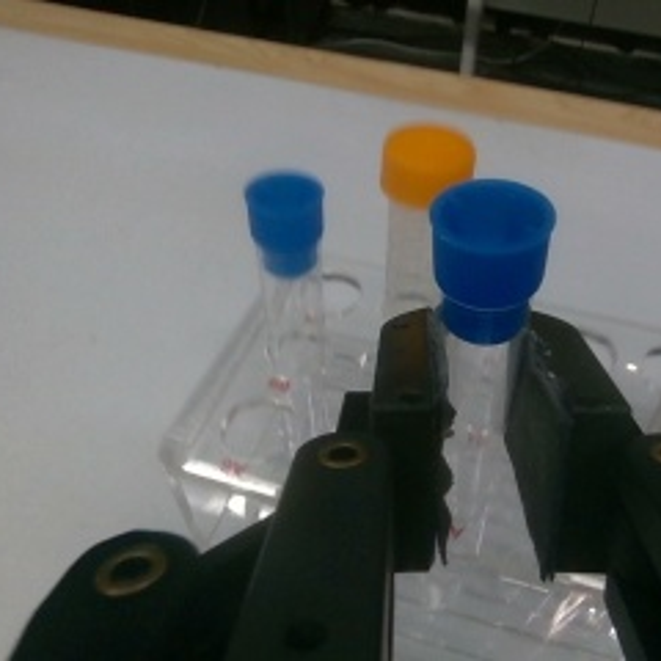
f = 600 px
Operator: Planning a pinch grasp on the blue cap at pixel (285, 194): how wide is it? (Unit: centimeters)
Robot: 1.4cm
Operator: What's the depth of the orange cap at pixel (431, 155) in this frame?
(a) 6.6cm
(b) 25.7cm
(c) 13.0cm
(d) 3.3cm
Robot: c
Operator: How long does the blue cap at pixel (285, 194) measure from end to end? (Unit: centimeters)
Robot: 2.2cm
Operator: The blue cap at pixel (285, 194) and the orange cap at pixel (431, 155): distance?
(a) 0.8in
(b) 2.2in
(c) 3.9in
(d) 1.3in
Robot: d
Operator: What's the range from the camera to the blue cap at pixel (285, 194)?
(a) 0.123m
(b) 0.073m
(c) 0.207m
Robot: a
